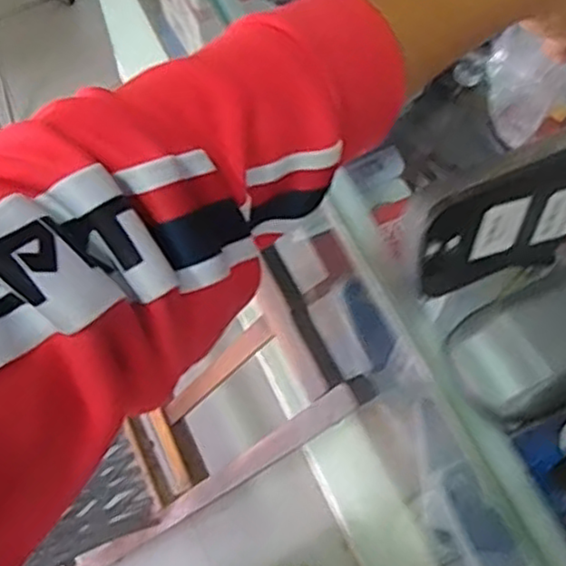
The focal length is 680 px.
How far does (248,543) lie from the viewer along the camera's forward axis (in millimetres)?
1280

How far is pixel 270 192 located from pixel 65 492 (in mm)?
130

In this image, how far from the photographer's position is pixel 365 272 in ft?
1.71

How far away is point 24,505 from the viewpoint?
6.66 inches

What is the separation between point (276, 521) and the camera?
128.5 cm

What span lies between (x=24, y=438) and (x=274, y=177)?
0.14 m

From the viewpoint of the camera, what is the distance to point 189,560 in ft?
4.15

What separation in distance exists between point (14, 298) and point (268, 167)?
4.47 inches

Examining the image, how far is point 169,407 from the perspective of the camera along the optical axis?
2.762 ft

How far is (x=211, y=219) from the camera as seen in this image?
8.49 inches

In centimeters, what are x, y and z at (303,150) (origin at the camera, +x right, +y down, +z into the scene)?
(0.6, -5.0, 25.2)

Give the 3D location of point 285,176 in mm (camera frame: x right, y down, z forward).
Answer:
(0, -41, 256)

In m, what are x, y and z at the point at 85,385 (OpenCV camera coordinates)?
(-0.052, 0.026, 0.173)

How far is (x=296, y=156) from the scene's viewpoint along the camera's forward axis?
253 millimetres

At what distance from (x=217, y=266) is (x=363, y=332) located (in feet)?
1.64

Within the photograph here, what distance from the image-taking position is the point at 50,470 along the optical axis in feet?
0.56

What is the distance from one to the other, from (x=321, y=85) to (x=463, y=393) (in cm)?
27.1

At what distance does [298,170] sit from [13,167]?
0.11m
